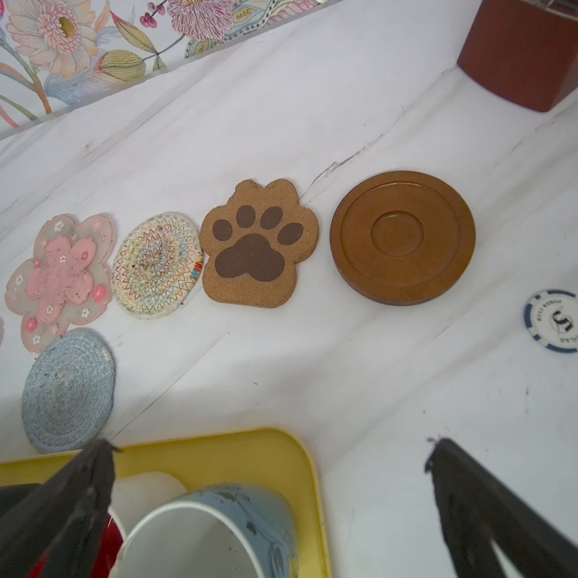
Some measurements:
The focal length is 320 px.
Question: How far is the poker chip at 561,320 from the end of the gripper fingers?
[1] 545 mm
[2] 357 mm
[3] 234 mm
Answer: 3

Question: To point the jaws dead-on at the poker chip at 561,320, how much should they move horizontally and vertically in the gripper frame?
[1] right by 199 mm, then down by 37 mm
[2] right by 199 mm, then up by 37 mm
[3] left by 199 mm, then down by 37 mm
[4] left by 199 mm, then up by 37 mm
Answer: 1

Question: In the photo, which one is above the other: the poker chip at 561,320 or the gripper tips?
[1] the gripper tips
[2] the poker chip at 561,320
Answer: 2

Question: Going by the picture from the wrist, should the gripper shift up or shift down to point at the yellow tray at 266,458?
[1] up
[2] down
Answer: 2

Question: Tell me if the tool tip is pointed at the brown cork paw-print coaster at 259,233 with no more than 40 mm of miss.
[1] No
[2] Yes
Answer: 2

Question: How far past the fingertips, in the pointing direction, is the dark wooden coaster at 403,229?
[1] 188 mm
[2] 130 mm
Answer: 1

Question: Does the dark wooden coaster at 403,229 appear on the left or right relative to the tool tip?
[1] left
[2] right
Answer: 2

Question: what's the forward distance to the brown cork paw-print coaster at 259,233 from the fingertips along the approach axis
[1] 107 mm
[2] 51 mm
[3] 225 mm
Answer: 3

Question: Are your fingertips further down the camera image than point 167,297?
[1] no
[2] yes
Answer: 2

